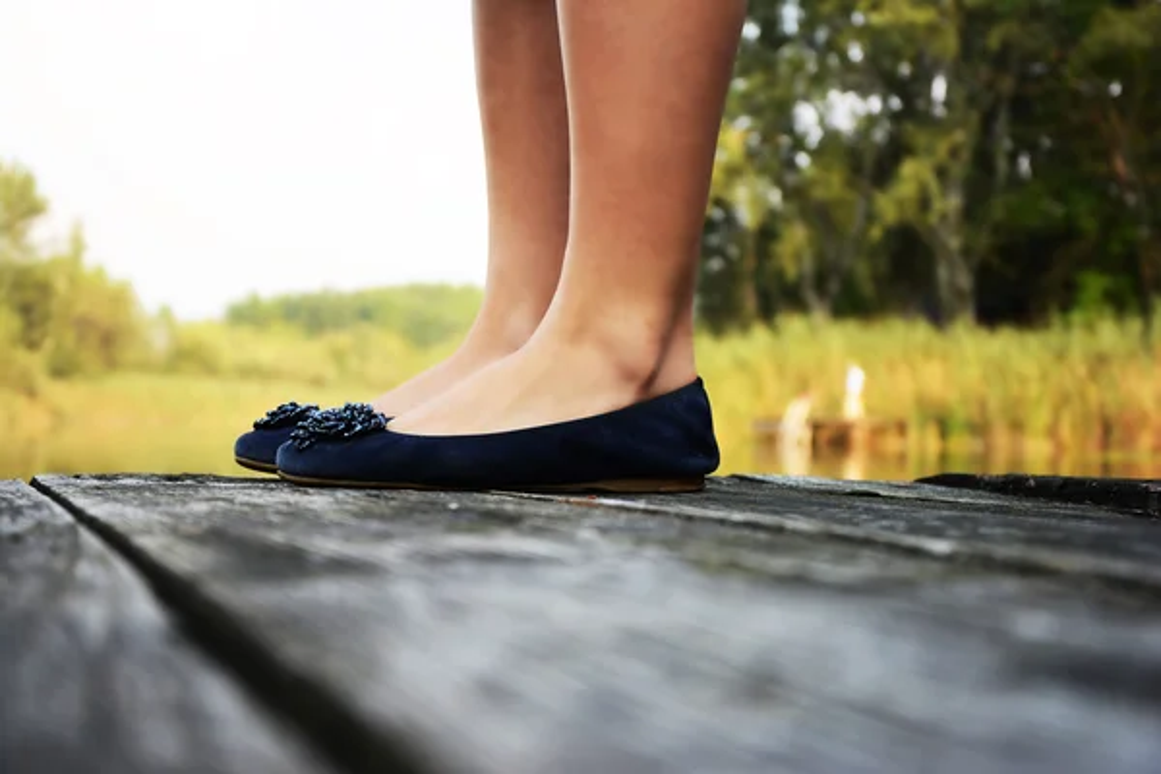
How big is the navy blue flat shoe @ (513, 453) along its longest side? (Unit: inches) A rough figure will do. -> Roughly 10 in
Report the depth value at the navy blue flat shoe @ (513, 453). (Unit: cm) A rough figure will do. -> Roughly 104 cm
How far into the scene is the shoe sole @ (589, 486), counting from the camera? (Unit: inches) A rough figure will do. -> Roughly 41 in
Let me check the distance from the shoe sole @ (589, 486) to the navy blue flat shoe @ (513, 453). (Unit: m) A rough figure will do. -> Roughly 0.05 m
